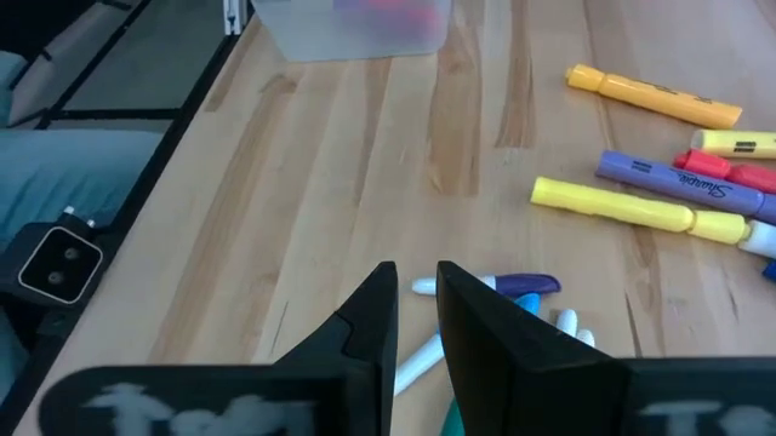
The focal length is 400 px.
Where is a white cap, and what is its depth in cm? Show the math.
Pixel: (758, 244)
Edge pixels: (756, 254), (765, 223)
Apparent size = √((765 - 756)² + (254 - 223)²) = 32 px
Actual size ≈ 1.8 cm
Distance = focal length · actual size / apparent size = 400 · 1.8 / 32 = 22.5 cm
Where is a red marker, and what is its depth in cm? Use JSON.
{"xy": [753, 176], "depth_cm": 24.8}
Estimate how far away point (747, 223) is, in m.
0.234
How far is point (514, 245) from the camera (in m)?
0.261
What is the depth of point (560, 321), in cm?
22.4
